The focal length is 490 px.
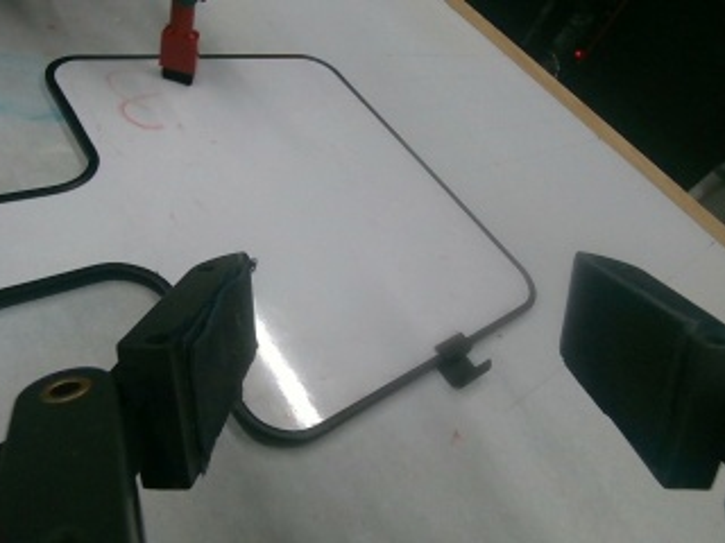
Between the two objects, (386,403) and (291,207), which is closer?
(386,403)

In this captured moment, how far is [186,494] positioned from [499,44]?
0.476 meters

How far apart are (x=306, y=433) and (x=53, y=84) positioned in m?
0.181

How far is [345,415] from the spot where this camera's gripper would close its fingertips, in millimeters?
66

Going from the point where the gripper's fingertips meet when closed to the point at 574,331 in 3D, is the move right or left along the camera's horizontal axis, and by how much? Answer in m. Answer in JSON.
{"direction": "right", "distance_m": 0.032}

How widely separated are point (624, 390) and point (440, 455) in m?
0.098

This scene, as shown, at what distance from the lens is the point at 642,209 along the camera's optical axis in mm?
347

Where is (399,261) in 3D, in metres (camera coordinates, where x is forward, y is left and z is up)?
(0.218, -0.017, 0.005)

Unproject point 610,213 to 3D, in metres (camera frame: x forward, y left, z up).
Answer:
(0.326, -0.166, 0.039)

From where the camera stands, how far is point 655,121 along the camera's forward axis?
1.527 metres

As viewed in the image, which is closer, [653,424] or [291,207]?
[653,424]

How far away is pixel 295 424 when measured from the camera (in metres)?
0.154

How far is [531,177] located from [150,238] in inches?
9.49

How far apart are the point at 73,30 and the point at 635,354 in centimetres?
28.2

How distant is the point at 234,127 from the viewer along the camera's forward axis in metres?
0.234

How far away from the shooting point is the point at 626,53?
5.239ft

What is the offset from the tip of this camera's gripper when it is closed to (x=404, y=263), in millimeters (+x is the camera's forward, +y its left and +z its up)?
(106, -8, 10)

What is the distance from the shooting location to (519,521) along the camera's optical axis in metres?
0.164

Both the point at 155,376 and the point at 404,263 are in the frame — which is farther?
the point at 404,263

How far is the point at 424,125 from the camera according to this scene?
31.2 centimetres

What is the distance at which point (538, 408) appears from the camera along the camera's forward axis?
0.652ft

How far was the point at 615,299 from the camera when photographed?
85mm

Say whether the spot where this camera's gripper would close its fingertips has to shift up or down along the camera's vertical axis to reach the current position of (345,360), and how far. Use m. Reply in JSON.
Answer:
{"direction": "down", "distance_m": 0.025}

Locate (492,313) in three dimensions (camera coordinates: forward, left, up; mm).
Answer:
(218, -58, -19)

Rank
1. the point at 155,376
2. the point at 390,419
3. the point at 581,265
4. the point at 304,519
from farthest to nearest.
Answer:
the point at 390,419 > the point at 304,519 > the point at 581,265 > the point at 155,376

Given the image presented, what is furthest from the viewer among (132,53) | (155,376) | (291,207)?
(132,53)
